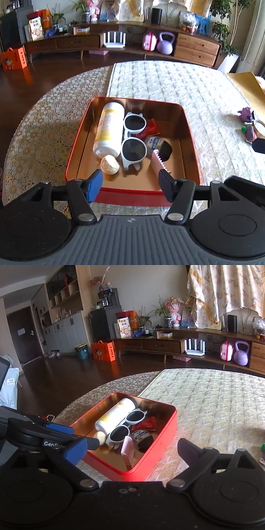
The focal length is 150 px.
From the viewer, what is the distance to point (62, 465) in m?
0.065

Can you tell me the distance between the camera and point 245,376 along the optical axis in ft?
1.602

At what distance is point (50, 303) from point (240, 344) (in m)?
4.288

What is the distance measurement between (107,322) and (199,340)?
141.8 cm

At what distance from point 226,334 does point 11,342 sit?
15.021ft

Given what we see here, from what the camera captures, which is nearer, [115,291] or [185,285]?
[185,285]

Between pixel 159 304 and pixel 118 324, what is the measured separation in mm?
673

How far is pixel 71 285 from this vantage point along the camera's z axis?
7.591 ft

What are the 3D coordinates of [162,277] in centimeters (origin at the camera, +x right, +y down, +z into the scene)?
(39.9, -161.7, 155.0)

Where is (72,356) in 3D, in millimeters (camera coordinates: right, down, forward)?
(-1390, -983, 3295)

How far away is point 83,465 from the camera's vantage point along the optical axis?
0.285 m

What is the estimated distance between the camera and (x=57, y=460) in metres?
0.069

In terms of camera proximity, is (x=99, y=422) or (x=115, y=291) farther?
(x=115, y=291)

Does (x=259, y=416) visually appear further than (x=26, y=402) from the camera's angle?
No

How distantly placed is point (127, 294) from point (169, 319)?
0.934 metres

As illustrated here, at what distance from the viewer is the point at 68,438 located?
0.496 feet

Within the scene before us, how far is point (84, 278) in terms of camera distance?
2126 millimetres

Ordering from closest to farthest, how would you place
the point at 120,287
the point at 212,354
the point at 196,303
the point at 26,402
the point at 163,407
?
the point at 163,407 < the point at 196,303 < the point at 212,354 < the point at 26,402 < the point at 120,287

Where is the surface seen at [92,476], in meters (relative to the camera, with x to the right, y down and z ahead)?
(-0.078, 0.152, 0.260)

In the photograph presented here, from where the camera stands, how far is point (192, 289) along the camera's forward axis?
1310 mm

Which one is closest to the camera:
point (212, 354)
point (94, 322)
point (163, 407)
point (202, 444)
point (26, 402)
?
point (202, 444)

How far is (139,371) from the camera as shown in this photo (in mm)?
1849

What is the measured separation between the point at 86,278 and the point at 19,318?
3.102 m
